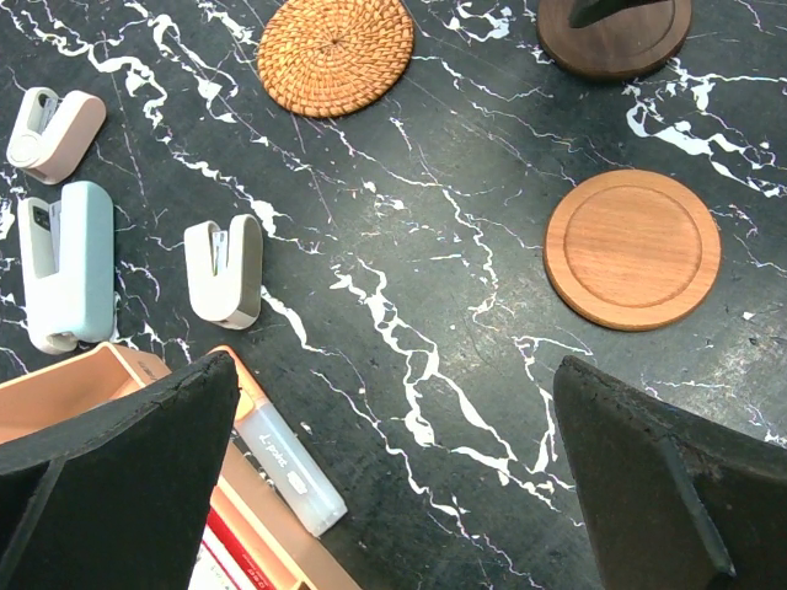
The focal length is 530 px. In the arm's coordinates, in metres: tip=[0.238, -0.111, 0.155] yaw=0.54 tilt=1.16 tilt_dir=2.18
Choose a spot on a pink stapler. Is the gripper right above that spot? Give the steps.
Pink stapler: pixel (54, 133)
Where the gripper would land: (439, 404)
Gap right in the picture ≈ -0.250 m
Gap up in the picture ≈ 0.178 m
Picture right, in the arm's axes = (cos(yaw), sin(yaw)) = (cos(0.54), sin(0.54)) = (0.858, 0.514)
Picture up, in the arm's axes = (-sin(yaw), cos(yaw)) = (-0.514, 0.858)
Move = gap right × picture right + gap up × picture up = -0.250 × (0.858, 0.514) + 0.178 × (-0.514, 0.858) = (-0.306, 0.024) m
New position = tip + move = (0.238, -0.111) + (-0.306, 0.024) = (-0.068, -0.087) m
Distance to move = √((-0.306)² + 0.024²) = 0.307 m
Lined up (within 0.02 m)? 0.307 ≥ 0.02, so no
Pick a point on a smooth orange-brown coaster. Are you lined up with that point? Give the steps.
Smooth orange-brown coaster: pixel (633, 251)
Where the gripper would land: (439, 404)
Gap right in the picture ≈ 0.106 m
Gap up in the picture ≈ 0.078 m
Picture right, in the arm's axes = (cos(yaw), sin(yaw)) = (cos(0.54), sin(0.54)) = (0.858, 0.514)
Picture up, in the arm's axes = (-sin(yaw), cos(yaw)) = (-0.514, 0.858)
Move = gap right × picture right + gap up × picture up = 0.106 × (0.858, 0.514) + 0.078 × (-0.514, 0.858) = (0.051, 0.121) m
New position = tip + move = (0.238, -0.111) + (0.051, 0.121) = (0.289, 0.010) m
Distance to move = √(0.051² + 0.121²) = 0.131 m
Lined up (within 0.02 m)? 0.131 ≥ 0.02, so no
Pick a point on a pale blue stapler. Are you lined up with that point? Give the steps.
Pale blue stapler: pixel (68, 266)
Where the gripper would land: (439, 404)
Gap right in the picture ≈ -0.217 m
Gap up in the picture ≈ 0.081 m
Picture right, in the arm's axes = (cos(yaw), sin(yaw)) = (cos(0.54), sin(0.54)) = (0.858, 0.514)
Picture up, in the arm's axes = (-sin(yaw), cos(yaw)) = (-0.514, 0.858)
Move = gap right × picture right + gap up × picture up = -0.217 × (0.858, 0.514) + 0.081 × (-0.514, 0.858) = (-0.228, -0.042) m
New position = tip + move = (0.238, -0.111) + (-0.228, -0.042) = (0.010, -0.153) m
Distance to move = √((-0.228)² + (-0.042)²) = 0.232 m
Lined up (within 0.02 m)? 0.232 ≥ 0.02, so no
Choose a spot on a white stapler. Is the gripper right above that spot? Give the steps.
White stapler: pixel (225, 272)
Where the gripper would land: (439, 404)
Gap right in the picture ≈ -0.117 m
Gap up in the picture ≈ 0.073 m
Picture right, in the arm's axes = (cos(yaw), sin(yaw)) = (cos(0.54), sin(0.54)) = (0.858, 0.514)
Picture up, in the arm's axes = (-sin(yaw), cos(yaw)) = (-0.514, 0.858)
Move = gap right × picture right + gap up × picture up = -0.117 × (0.858, 0.514) + 0.073 × (-0.514, 0.858) = (-0.138, 0.002) m
New position = tip + move = (0.238, -0.111) + (-0.138, 0.002) = (0.100, -0.109) m
Distance to move = √((-0.138)² + 0.002²) = 0.138 m
Lined up (within 0.02 m)? 0.138 ≥ 0.02, so no
